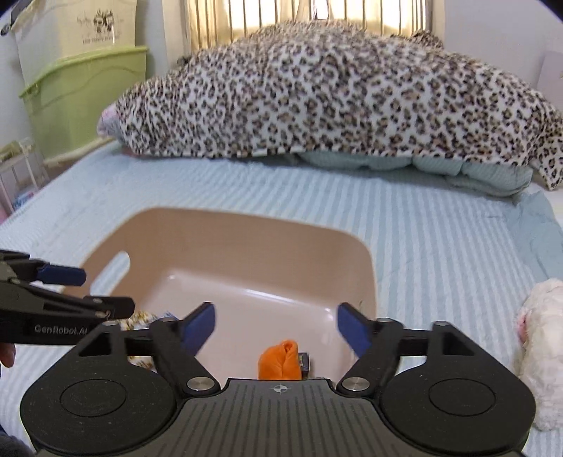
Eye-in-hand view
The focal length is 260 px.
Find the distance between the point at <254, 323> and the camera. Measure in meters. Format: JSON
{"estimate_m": 0.315}
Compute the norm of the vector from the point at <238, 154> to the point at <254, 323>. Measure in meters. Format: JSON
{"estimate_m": 0.495}
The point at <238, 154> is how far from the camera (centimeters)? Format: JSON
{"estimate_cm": 66.6}
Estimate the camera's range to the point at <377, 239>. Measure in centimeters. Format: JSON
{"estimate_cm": 42.9}
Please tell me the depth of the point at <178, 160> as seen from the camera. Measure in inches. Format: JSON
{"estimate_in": 28.8}
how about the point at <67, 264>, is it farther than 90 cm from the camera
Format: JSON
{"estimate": false}
